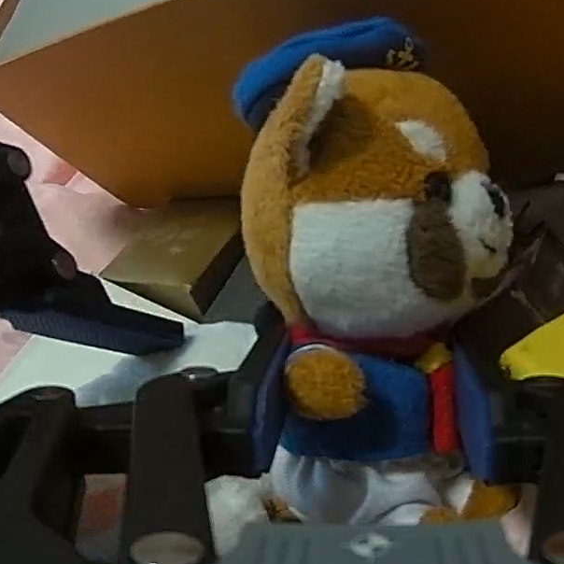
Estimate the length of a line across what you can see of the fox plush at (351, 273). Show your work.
True size ~ 4.5 cm
Opposite edges: (257, 280), (506, 263)
Apparent size = sqrt((506 - 257)**2 + (280 - 263)**2) = 250 px
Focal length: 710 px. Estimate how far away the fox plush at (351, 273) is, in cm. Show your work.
Depth = focal length * true size / apparent size = 710 * 4.5 / 250 = 12.8 cm
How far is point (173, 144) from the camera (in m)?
0.277
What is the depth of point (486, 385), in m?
0.101
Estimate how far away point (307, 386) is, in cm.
11.6
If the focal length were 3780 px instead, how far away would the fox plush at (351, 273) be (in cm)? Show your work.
Depth = focal length * true size / apparent size = 3780 * 4.5 / 250 = 68.0 cm
